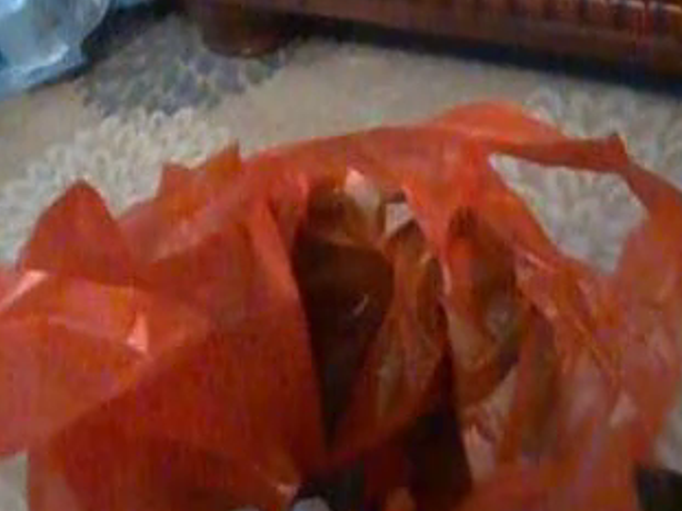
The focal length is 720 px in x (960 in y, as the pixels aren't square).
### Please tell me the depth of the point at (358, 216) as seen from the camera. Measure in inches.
16.1 in

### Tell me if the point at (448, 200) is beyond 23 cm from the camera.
yes

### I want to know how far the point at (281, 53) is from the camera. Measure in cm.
104.9 cm

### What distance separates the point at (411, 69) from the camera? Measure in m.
0.965 m

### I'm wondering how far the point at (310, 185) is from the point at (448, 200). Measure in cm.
7.9 cm

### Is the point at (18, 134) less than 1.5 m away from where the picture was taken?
yes

